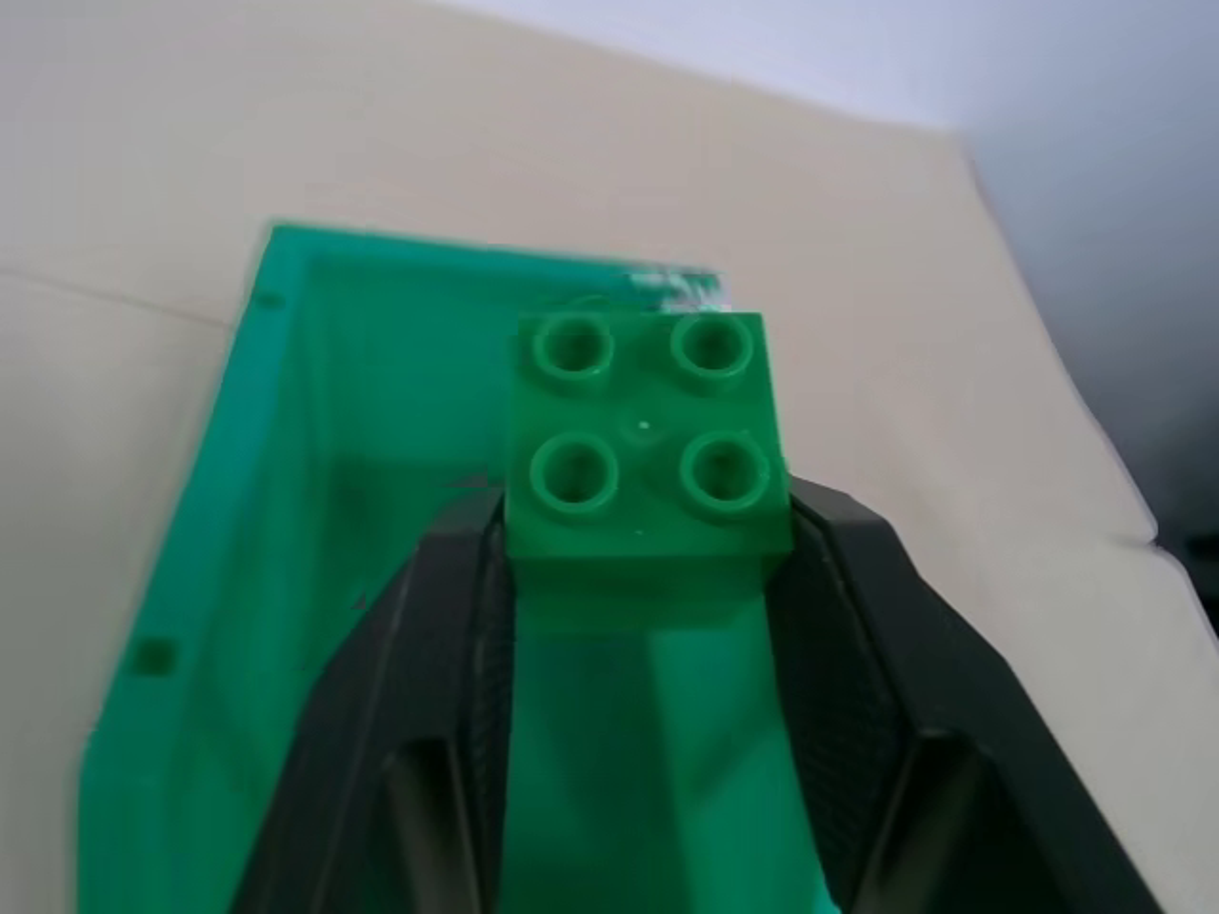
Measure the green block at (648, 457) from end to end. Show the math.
Physical span ≈ 4.0 cm
Opposite edges: (648, 315), (648, 627)
Apparent span = 627 - 315 = 312 px
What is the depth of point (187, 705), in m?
0.110
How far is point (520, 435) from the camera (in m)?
0.087
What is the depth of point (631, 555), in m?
0.079
